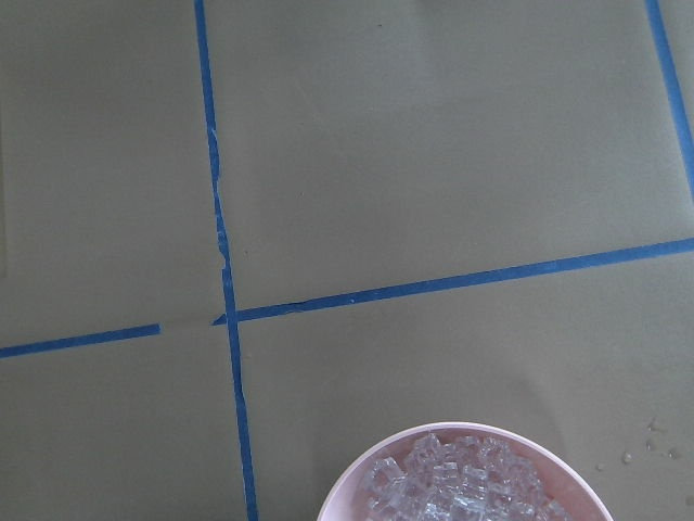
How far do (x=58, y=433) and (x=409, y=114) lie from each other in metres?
0.451

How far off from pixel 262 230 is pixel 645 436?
0.361 metres

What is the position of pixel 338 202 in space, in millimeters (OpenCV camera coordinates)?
(-9, -51, 456)

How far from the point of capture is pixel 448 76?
0.448 m

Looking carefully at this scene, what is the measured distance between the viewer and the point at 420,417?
424mm

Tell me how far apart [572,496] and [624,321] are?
0.471 feet

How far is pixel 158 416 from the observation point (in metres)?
0.467

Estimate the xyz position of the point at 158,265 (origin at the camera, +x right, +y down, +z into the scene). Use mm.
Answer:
(-182, 6, 482)

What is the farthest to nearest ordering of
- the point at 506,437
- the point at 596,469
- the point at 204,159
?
the point at 204,159 > the point at 596,469 > the point at 506,437

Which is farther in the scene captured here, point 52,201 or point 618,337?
point 52,201

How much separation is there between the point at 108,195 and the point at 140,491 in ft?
0.932

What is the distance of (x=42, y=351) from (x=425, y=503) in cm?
39.2

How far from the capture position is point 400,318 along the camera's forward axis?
435 mm

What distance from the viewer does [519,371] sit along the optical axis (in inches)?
16.25

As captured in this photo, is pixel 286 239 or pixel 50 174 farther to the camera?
pixel 50 174

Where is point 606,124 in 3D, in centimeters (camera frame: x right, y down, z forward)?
(21.6, -11.3, 41.9)

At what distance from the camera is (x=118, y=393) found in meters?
0.477

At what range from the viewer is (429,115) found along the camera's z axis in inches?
17.63

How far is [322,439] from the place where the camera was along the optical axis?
43.7cm

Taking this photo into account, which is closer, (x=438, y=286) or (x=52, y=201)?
(x=438, y=286)

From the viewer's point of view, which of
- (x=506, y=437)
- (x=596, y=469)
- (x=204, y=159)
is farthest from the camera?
(x=204, y=159)

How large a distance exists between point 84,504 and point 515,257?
457 millimetres

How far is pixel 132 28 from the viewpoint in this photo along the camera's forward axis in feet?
1.689
